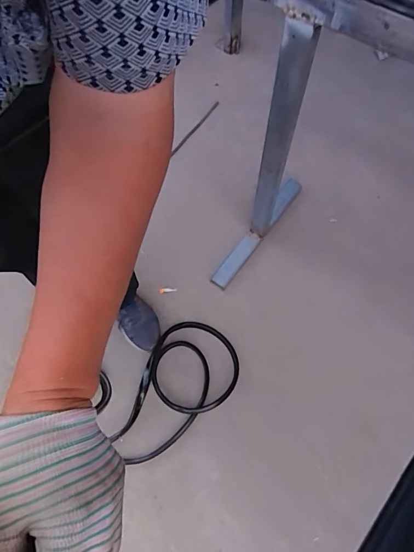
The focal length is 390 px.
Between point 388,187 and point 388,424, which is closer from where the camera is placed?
point 388,424

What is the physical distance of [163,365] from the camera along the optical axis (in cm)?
114.1

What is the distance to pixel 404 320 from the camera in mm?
1346

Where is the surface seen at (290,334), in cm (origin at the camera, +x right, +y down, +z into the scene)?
(25.8, 18.0, 119.5)

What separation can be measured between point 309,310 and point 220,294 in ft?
0.958

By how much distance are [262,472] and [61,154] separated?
1.028 meters

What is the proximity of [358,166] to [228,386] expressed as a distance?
958mm

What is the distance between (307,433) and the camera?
1089 mm

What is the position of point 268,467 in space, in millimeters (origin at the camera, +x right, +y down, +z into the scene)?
(169, 530, 1068)

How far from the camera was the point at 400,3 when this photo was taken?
551 mm

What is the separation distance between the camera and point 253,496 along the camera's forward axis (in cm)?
103.4

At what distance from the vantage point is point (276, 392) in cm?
113.2

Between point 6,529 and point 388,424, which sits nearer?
point 6,529

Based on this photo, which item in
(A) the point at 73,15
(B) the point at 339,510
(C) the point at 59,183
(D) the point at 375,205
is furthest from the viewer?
(D) the point at 375,205

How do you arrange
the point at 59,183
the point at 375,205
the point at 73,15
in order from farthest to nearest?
1. the point at 375,205
2. the point at 59,183
3. the point at 73,15

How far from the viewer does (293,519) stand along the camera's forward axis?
1.011 m

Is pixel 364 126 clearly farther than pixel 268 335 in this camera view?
Yes

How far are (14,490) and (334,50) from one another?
1668 millimetres

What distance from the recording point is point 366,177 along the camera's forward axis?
1.460 metres

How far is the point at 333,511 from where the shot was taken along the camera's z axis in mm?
1010

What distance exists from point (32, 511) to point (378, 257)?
136.1cm

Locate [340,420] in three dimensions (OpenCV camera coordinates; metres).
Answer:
(0.374, 0.406, 1.085)

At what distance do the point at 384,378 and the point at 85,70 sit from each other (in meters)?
1.130
